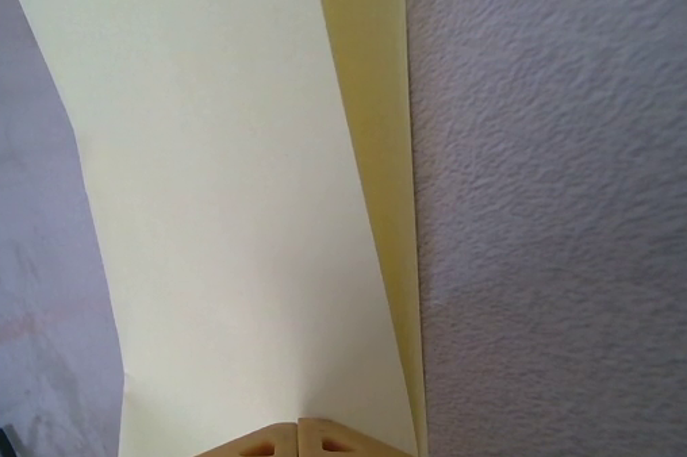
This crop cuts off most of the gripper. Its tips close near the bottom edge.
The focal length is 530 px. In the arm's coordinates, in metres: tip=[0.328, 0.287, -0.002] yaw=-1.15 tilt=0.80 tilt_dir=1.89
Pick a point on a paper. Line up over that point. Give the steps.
Paper: at (185, 47)
Where the gripper would land: (305, 445)
Error right in the picture: about -0.025 m
Error up in the picture: about 0.065 m
Picture right, in the arm's axes = (cos(yaw), sin(yaw)) = (cos(-1.15), sin(-1.15)) = (0.408, -0.913)
Picture up, in the arm's axes = (-sin(yaw), cos(yaw)) = (0.913, 0.408)
Move = error right * picture right + error up * picture up = -0.025 * (0.408, -0.913) + 0.065 * (0.913, 0.408) = (0.049, 0.049) m
Target = tip + move = (0.328, 0.287) + (0.049, 0.049) = (0.377, 0.336) m
Length of the move = sqrt(0.049^2 + 0.049^2) = 0.069 m
Lined up to begin with (within 0.02 m)? 0.069 >= 0.02, so no
